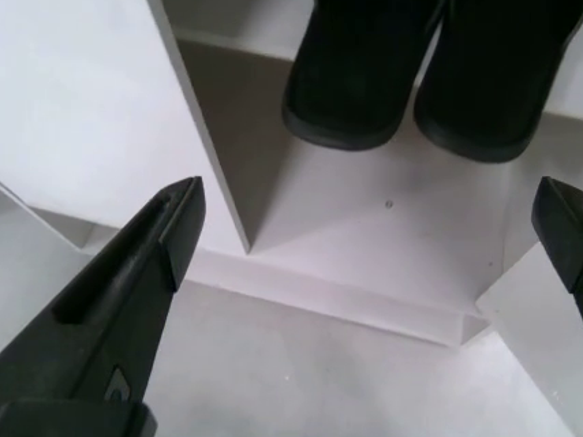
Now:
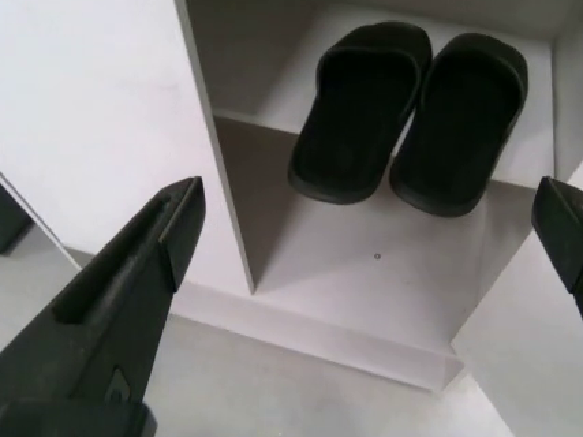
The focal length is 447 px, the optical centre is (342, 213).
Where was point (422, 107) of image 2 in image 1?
[452, 17]
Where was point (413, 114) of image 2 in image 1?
[439, 27]
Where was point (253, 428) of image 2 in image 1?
[258, 392]
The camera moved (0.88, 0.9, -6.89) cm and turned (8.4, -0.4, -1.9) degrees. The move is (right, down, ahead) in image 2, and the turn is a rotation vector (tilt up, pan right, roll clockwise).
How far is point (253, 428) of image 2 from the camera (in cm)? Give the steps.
Match in image 1: (258, 392)
Lens distortion: small
Without the rotation = (258, 392) rotated by (-8.4, 0.4, 1.9) degrees = (248, 470)
Shift in y = 470 - 428 = 42 px
Pixels from centre = 470 - 213 = 257 px
Depth = (focal length * move down - pixels from centre * move ahead) / shift = (447 * 0.9 - 257 * (-6.89)) / 42 = (402.3 - (-1770.73)) / 42 = 2173.03 / 42 = 51.7 cm
